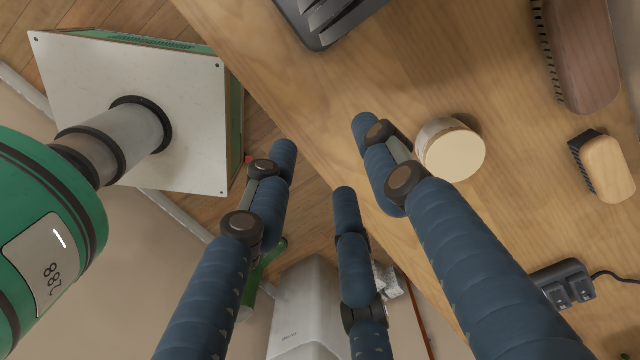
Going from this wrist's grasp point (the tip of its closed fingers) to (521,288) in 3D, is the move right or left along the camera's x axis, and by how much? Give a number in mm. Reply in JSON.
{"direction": "right", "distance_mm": 28}

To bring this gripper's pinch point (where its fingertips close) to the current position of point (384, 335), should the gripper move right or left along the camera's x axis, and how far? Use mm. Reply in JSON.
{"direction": "right", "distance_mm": 18}

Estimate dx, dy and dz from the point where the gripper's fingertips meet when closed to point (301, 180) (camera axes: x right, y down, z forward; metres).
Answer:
(-0.096, 0.009, 1.242)

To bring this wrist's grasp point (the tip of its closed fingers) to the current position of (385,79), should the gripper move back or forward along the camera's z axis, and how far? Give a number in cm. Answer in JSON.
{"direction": "forward", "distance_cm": 18.1}

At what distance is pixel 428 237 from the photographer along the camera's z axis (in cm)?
7.0

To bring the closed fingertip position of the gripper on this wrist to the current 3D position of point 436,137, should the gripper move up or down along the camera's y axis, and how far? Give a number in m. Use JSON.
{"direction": "up", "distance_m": 0.042}

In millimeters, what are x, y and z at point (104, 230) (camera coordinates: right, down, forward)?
(-416, 97, 566)

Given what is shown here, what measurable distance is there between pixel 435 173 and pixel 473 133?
6.0 cm

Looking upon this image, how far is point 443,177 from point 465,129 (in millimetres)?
62

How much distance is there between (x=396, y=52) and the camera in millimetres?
333

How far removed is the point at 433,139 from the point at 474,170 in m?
0.066

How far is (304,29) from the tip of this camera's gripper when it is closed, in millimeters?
205

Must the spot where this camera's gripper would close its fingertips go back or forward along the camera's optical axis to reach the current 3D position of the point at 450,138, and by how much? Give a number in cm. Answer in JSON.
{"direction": "forward", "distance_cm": 16.3}

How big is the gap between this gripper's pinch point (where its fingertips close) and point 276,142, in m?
0.035

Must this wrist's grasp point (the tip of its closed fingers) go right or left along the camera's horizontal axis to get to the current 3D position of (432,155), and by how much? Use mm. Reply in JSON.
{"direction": "right", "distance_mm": 124}

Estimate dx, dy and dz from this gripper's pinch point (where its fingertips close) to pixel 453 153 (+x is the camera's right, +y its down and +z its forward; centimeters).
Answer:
(14.8, -2.4, 17.2)

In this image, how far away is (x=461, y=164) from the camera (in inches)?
13.63

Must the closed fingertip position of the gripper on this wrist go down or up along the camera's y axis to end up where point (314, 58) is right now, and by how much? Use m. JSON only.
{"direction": "up", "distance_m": 0.133}

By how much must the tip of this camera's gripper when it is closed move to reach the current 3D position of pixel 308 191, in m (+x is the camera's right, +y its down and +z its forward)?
(-0.063, 0.063, 1.272)

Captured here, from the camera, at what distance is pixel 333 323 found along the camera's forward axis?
136.8cm
